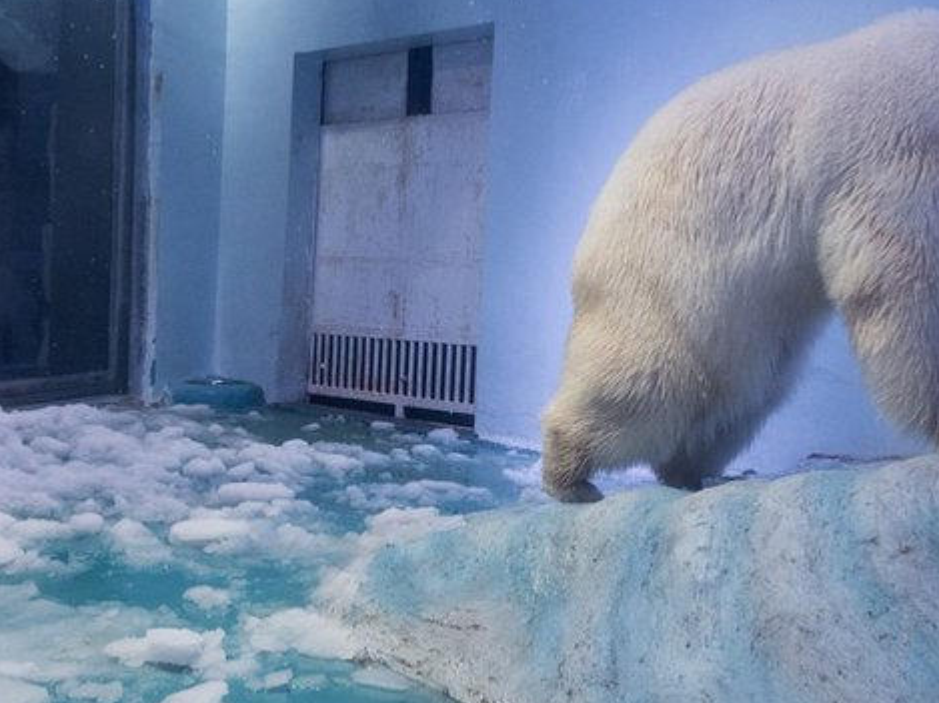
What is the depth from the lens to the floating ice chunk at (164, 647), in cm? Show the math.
Opposite edges: (106, 645), (224, 651)
Actual size parallel to the image plane ≈ 22.4 cm
Apparent size = √((224 - 106)² + (651 - 645)²) = 118 px
Focal length ≈ 940 px
Depth = focal length × actual size / apparent size = 940 × 22.4 / 118 = 178.4 cm
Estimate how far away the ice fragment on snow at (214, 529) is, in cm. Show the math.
Opposite edges: (168, 531), (249, 531)
Actual size parallel to the image plane ≈ 22.4 cm
Apparent size = 249 - 168 = 81 px
Depth = focal length × actual size / apparent size = 940 × 22.4 / 81 = 260.0 cm
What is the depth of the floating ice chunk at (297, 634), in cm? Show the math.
Opposite edges: (245, 629), (362, 644)
Actual size parallel to the image plane ≈ 24.2 cm
Apparent size = √((362 - 245)² + (644 - 629)²) = 118 px
Depth = focal length × actual size / apparent size = 940 × 24.2 / 118 = 192.8 cm
